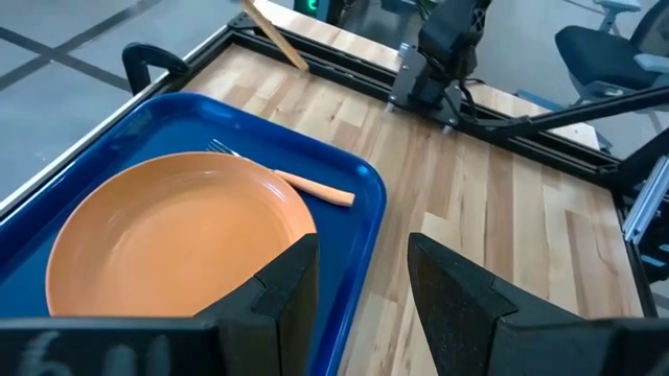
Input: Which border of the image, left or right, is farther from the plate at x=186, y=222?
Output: Right
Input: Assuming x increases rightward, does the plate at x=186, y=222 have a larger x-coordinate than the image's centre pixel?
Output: No
